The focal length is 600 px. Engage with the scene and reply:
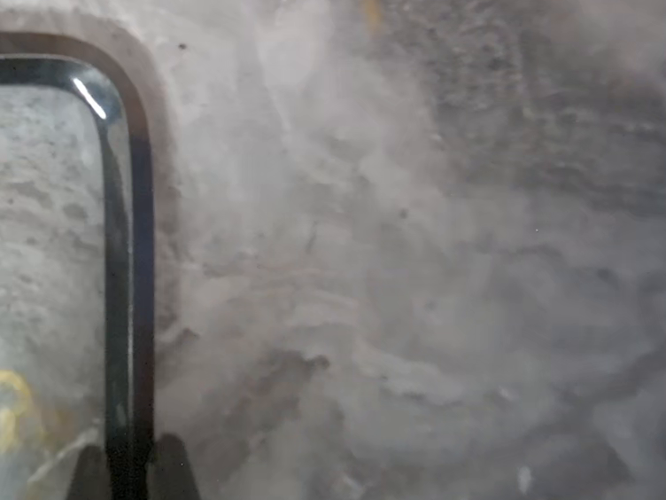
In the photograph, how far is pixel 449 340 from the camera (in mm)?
115

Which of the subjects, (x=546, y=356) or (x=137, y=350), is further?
(x=546, y=356)

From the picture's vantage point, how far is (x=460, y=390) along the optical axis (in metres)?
0.116

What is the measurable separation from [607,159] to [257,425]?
70mm

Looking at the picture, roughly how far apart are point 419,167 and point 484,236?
1.5 centimetres

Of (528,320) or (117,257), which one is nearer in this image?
(117,257)

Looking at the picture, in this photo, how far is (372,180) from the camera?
0.107 meters

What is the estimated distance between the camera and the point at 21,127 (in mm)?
89

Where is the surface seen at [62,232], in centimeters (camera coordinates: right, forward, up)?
(-4.5, 9.3, 0.2)

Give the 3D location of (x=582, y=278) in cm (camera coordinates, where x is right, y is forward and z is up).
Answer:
(3.7, 11.9, -0.3)

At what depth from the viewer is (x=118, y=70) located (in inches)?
3.58

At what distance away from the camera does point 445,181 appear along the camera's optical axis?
111mm

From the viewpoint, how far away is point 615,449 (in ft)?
0.408

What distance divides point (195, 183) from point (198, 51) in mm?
21

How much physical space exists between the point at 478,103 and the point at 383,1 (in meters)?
0.022

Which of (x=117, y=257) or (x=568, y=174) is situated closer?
(x=117, y=257)

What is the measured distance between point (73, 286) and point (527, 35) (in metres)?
0.085

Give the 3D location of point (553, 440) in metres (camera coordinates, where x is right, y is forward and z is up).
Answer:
(0.032, 0.122, -0.027)

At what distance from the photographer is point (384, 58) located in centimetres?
10.5

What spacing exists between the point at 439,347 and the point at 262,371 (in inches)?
1.15

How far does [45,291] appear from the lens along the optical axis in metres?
0.094
